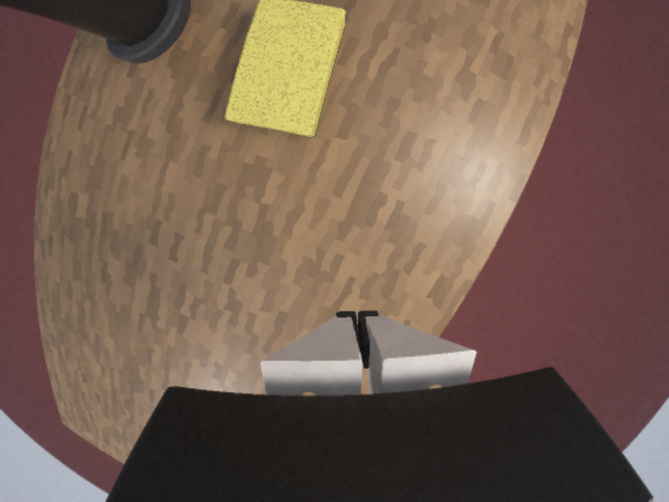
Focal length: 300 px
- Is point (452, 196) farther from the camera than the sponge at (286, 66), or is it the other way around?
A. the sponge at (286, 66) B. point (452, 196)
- B. point (452, 196)
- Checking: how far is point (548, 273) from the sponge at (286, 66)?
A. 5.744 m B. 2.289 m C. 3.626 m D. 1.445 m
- D. 1.445 m
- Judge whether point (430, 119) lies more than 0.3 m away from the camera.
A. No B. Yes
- A. No
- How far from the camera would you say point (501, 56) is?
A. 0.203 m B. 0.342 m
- A. 0.203 m
